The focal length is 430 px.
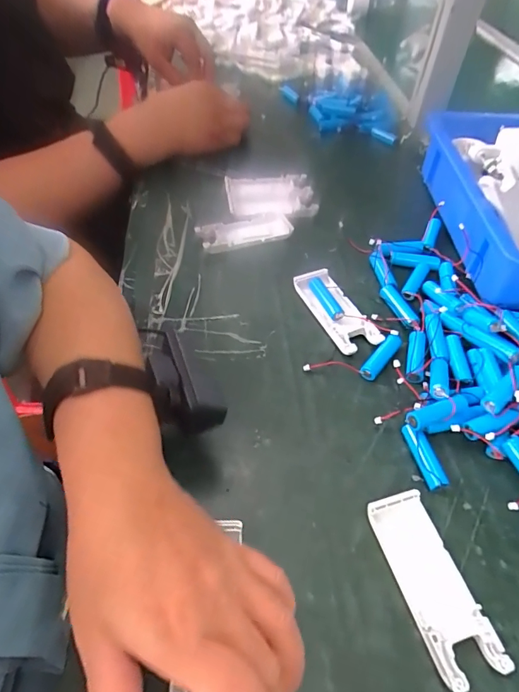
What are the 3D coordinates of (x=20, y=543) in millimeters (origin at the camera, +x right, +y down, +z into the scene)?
(-144, 119, 260)

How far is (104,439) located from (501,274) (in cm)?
35.7

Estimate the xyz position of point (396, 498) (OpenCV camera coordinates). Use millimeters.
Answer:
(95, 106, 300)

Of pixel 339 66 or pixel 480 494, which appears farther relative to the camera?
pixel 339 66

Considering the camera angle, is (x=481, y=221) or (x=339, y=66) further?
(x=339, y=66)

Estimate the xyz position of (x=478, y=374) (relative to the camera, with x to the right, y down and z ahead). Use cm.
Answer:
(18.3, 2.3, 36.1)

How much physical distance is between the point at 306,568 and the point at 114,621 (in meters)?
0.134

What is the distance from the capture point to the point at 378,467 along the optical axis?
1.063 feet

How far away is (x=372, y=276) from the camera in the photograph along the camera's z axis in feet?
1.498

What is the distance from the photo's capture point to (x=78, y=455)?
234 millimetres

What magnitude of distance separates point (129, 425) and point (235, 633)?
11.9 centimetres

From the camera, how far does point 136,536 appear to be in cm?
20.6

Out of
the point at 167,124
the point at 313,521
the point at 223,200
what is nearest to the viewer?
the point at 313,521

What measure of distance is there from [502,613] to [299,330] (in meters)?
0.254

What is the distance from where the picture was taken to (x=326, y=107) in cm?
67.0

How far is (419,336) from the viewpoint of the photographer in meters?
0.390

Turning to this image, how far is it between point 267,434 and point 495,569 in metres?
0.175

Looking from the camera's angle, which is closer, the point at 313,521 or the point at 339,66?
the point at 313,521

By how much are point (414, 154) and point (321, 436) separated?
0.446 m

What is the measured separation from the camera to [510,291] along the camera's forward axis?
400mm

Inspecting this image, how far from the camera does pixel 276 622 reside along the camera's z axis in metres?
0.214

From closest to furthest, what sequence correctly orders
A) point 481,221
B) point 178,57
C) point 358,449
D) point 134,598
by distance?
1. point 134,598
2. point 358,449
3. point 481,221
4. point 178,57

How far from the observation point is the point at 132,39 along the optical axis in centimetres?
70.4
